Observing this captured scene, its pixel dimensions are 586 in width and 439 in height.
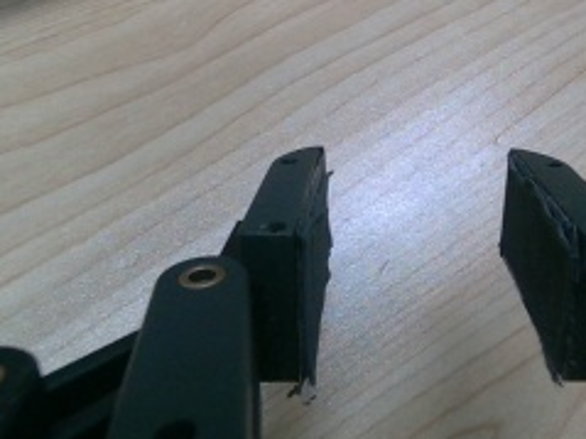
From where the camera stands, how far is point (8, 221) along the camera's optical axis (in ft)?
0.417

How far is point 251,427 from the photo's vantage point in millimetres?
54

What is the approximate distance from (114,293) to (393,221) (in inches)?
2.53

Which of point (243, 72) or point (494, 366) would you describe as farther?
point (243, 72)

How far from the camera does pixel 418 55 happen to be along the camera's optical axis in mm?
152

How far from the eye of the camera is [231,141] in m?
0.138

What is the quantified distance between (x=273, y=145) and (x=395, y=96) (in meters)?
0.038

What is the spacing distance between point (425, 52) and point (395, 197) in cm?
5.0

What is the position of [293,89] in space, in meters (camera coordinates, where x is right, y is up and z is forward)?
(0.000, 0.035, 0.145)

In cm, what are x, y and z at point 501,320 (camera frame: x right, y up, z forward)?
(4.9, -2.4, 11.9)

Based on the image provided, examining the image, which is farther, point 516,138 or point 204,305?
point 516,138

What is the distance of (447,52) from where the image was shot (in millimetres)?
152

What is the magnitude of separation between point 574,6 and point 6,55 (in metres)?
0.169

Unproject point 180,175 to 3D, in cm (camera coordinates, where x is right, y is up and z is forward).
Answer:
(-2.6, 1.1, 13.3)

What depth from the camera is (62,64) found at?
0.145 metres

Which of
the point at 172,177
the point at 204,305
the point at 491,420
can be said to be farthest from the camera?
the point at 172,177

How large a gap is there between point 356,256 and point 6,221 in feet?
0.253

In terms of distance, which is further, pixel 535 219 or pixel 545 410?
pixel 545 410

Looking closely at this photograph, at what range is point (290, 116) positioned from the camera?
0.141 metres

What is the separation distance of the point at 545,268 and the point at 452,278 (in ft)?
0.140

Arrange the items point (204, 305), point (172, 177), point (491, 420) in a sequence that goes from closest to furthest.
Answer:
1. point (204, 305)
2. point (491, 420)
3. point (172, 177)

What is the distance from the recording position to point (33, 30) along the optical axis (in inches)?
5.90

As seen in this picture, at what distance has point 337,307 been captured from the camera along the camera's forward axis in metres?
0.120
